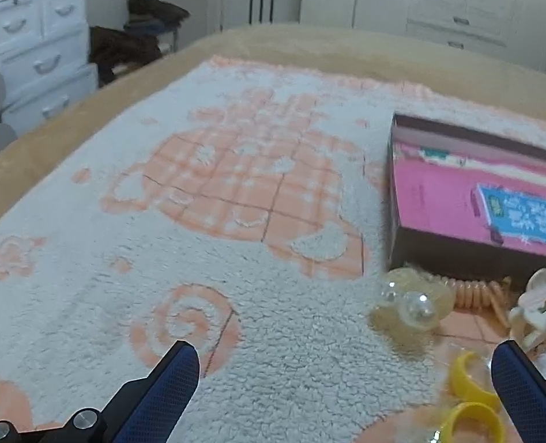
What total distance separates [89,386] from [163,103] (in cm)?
42.7

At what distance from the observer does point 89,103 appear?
0.55m

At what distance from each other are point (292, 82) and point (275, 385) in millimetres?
537

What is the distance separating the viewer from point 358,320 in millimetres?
200

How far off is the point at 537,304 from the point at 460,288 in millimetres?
54

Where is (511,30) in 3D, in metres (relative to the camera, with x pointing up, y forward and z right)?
(1.526, 1.961, 1.699)

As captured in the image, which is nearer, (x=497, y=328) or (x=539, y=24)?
(x=497, y=328)

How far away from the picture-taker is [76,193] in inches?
12.35

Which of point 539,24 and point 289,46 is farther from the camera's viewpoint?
point 539,24

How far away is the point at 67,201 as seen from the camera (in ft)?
0.99

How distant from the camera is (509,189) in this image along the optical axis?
32.8 centimetres

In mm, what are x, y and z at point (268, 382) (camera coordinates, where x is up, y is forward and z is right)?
(-81, 169, -5)

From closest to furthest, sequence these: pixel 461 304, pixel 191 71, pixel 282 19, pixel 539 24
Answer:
pixel 461 304 → pixel 191 71 → pixel 539 24 → pixel 282 19

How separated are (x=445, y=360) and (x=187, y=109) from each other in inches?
17.41

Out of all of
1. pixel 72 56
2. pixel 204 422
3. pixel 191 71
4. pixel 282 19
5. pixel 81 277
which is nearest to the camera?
pixel 204 422

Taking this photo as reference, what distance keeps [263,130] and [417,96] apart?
31.8 cm

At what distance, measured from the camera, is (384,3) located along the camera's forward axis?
216.6cm

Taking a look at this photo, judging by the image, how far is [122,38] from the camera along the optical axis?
1416mm

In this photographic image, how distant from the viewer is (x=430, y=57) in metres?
1.01

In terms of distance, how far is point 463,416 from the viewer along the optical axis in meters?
0.14

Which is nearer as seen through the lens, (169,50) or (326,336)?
(326,336)

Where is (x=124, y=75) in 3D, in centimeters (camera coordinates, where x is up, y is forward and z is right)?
(67.0, 144.4, -71.0)

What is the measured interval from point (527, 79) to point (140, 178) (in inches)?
54.21
